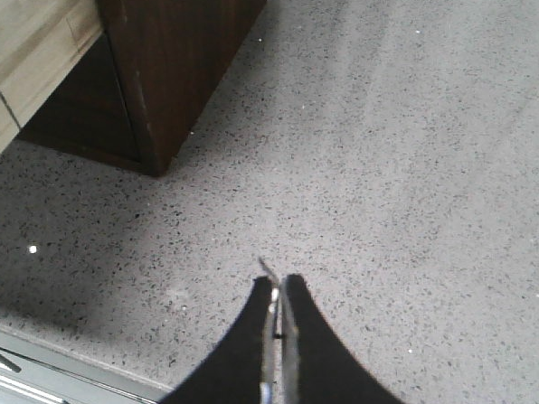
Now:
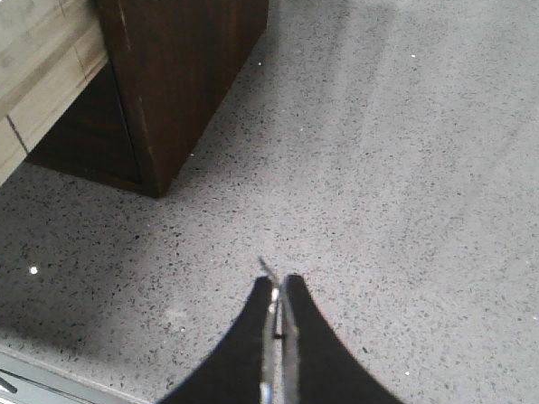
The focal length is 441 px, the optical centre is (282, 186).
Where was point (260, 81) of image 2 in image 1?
[260, 58]
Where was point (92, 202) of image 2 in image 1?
[91, 181]
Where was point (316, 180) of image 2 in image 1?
[318, 158]
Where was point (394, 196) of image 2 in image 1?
[398, 174]
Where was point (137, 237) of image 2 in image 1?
[137, 216]
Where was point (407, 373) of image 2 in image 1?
[410, 351]
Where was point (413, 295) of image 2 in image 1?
[416, 273]
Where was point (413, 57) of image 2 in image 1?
[418, 33]
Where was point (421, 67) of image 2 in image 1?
[426, 43]
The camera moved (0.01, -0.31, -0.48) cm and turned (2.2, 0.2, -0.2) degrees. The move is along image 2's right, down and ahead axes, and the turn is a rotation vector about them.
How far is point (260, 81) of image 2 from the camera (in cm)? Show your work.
Same point in image 1: (260, 58)
Lens distortion: small
Corrected for the turn = (260, 58) rotated by (-2.2, -0.2, 0.2) degrees = (259, 76)
Shift in y = 76 - 81 = -5 px, too small to triangulate
Depth ≈ 41.7 cm
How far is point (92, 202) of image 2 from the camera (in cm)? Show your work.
Same point in image 1: (91, 181)
Lens distortion: small
Corrected for the turn = (91, 181) rotated by (-2.2, -0.2, 0.2) degrees = (89, 197)
Shift in y = 197 - 202 = -5 px, too small to triangulate
Depth ≈ 31.5 cm
